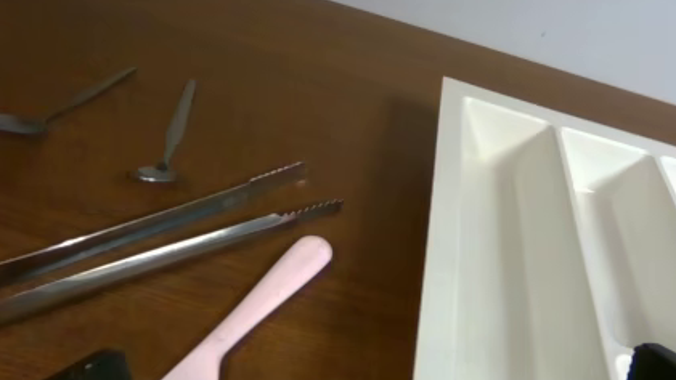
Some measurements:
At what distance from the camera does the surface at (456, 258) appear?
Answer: 0.25 m
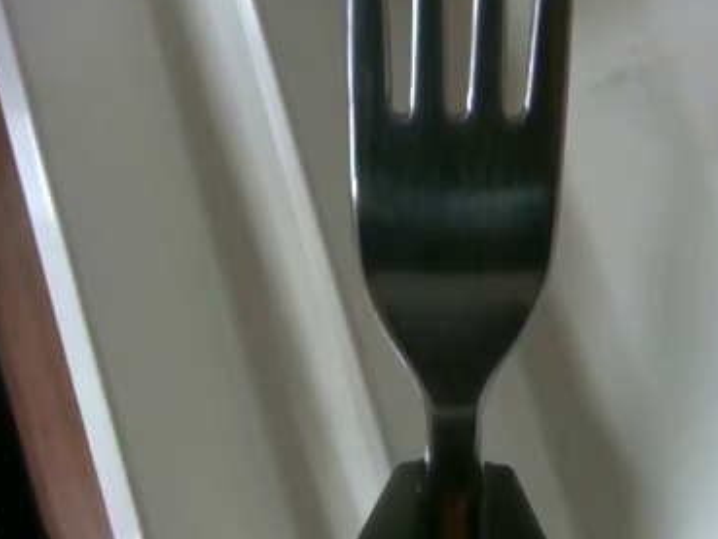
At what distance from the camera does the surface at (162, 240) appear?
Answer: 0.21 m
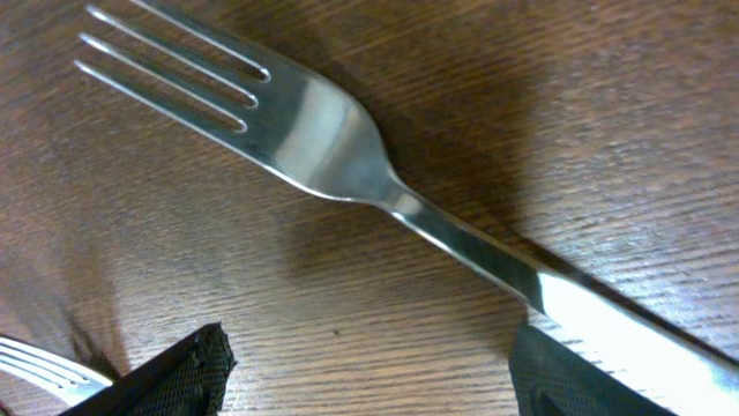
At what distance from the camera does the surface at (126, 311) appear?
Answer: 0.12 m
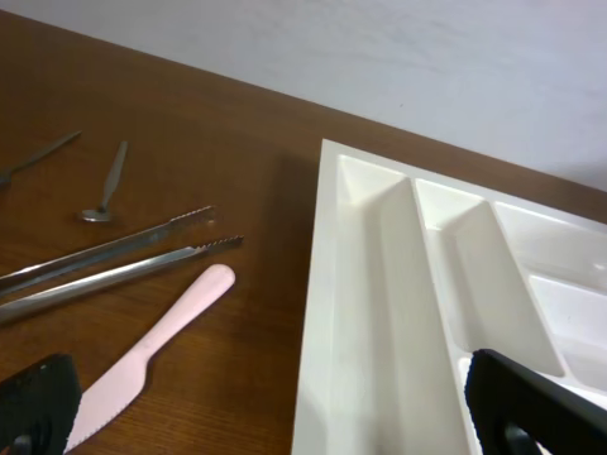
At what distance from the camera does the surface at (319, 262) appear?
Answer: 0.27 m
